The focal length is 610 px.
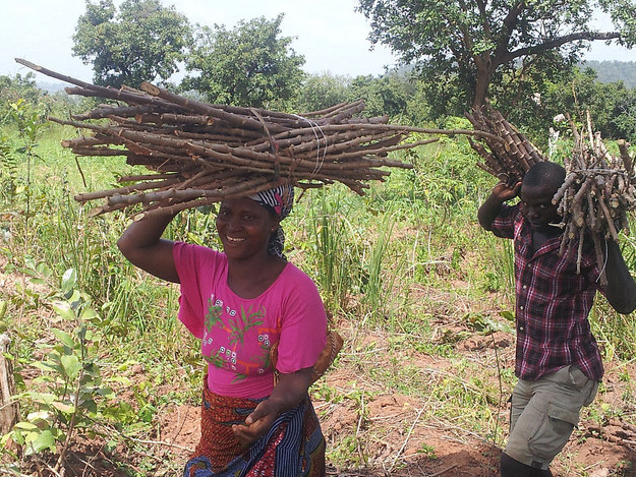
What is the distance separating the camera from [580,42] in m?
19.9

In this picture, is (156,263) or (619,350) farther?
(619,350)

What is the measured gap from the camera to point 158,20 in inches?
1467

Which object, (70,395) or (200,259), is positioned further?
(70,395)

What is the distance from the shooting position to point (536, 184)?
2.22m

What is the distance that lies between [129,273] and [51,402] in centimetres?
229

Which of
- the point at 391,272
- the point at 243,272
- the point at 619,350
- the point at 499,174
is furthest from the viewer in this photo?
the point at 391,272

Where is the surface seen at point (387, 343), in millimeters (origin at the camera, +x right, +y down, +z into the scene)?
(491, 744, 4316)

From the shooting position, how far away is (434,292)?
17.4 feet

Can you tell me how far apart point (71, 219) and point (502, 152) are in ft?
10.1

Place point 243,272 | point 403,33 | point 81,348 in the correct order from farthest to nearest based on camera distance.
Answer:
point 403,33 > point 81,348 > point 243,272

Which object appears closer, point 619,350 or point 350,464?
point 350,464

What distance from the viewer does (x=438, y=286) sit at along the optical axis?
5455 mm

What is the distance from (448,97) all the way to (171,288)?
19.2 m

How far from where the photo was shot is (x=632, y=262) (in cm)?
413

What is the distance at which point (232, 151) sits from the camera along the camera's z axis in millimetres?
1574

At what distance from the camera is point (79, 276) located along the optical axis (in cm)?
419

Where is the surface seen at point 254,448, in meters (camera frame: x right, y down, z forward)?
(-0.19, 0.63, 1.83)

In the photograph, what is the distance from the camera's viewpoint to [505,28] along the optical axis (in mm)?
19141

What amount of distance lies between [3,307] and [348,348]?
238cm

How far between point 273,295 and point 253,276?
10 centimetres

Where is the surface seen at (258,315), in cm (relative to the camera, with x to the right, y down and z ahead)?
(-17, 23, 178)

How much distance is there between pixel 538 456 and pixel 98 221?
344 cm
